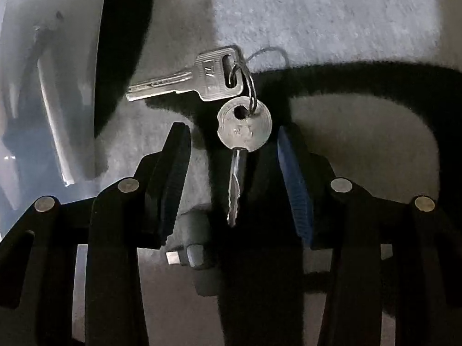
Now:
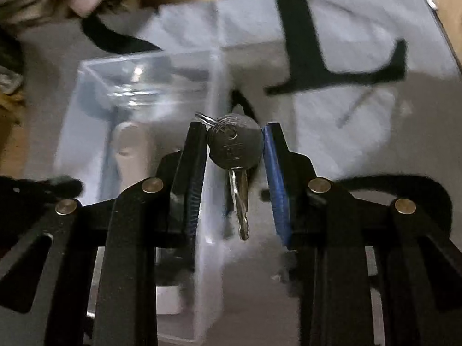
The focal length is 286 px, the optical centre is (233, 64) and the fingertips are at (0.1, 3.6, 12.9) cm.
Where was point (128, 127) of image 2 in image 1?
out of view
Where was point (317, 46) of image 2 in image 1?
out of view
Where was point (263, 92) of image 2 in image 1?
out of view
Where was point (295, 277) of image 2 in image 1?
[216, 260]
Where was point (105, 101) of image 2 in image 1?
out of view
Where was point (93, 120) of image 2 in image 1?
out of view
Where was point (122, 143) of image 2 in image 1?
out of view
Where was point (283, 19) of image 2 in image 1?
out of view
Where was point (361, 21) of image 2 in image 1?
out of view
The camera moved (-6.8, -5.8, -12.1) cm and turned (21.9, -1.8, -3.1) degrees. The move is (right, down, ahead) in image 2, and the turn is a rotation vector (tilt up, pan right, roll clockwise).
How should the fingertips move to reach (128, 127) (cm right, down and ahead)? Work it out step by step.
Match in image 1: out of view, so can't triangulate
Estimated depth ≈ 27.6 cm
Right of the camera ≈ -10.8 cm
Down from the camera ≈ 6.5 cm
From the fingertips = (right, down, depth) - fingertips = (-10.8, 6.5, 27.6) - (0.1, 3.6, 12.9) = (-10.9, 2.9, 14.7) cm
Between the fingers? no
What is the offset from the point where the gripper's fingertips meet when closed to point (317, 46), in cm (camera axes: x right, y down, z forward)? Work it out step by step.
Match in image 1: out of view, so can't triangulate
Estimated depth ≈ 32.7 cm
Right of the camera ≈ 10.0 cm
Down from the camera ≈ -2.2 cm
From the fingertips = (right, down, depth) - fingertips = (10.0, -2.2, 32.7) - (0.1, 3.6, 12.9) = (9.9, -5.8, 19.8) cm
Between the fingers? no
